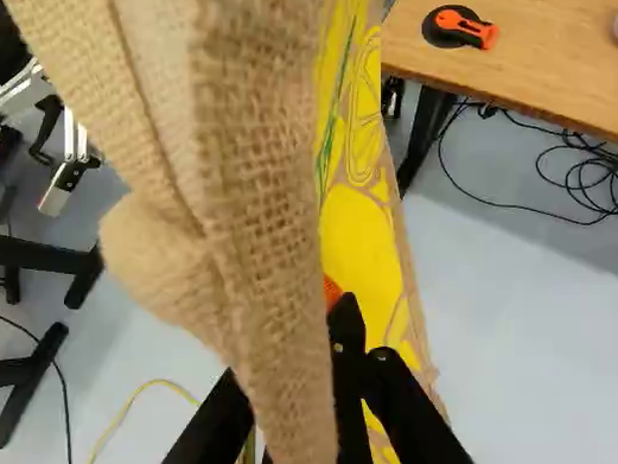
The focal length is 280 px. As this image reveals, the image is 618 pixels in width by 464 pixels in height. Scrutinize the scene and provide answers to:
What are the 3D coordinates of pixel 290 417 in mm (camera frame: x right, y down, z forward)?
(-6, 61, 93)

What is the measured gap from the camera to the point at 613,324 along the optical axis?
854 millimetres

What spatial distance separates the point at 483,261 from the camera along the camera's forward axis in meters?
1.00

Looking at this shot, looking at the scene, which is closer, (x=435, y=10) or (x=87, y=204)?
(x=435, y=10)

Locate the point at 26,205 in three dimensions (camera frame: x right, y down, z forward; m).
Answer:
(-1.780, -0.164, 1.798)

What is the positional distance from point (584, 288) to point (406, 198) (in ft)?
2.15

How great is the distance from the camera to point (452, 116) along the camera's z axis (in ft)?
3.82

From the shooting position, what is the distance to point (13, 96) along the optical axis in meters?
0.40

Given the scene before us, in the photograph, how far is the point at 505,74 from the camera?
0.43 metres

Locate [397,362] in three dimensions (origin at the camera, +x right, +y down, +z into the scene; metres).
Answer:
(0.038, 0.056, 0.119)

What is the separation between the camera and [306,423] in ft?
0.30

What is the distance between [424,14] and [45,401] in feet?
6.55

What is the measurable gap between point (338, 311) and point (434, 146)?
118.3cm

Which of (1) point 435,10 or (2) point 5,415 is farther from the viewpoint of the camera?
(2) point 5,415

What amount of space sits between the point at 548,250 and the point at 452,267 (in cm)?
32.1

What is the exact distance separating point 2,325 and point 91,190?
0.87 meters

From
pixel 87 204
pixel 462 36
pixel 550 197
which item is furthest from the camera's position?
pixel 87 204

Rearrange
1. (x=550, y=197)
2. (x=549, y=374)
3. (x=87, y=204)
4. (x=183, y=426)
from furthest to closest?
(x=87, y=204), (x=183, y=426), (x=550, y=197), (x=549, y=374)

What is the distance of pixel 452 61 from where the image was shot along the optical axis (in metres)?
0.46

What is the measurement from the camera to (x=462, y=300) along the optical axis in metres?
0.99

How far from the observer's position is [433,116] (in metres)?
0.87

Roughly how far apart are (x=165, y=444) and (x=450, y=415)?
109.7 centimetres

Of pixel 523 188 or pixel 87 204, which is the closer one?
pixel 523 188
